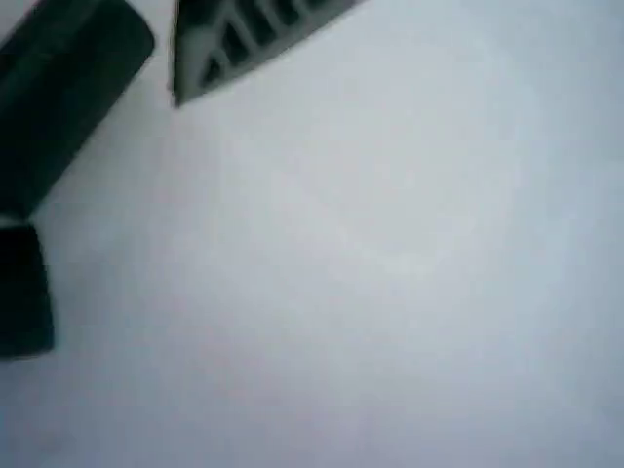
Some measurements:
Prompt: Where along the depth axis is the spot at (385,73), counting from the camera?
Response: 166 mm

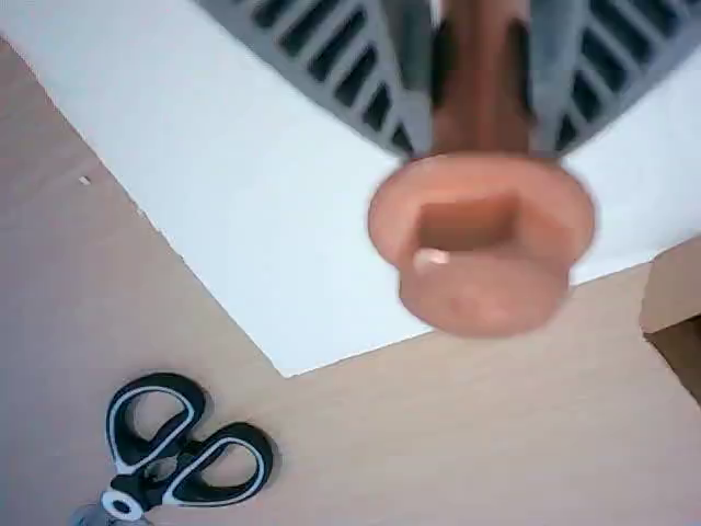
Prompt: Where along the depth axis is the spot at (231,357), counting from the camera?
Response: 275 mm

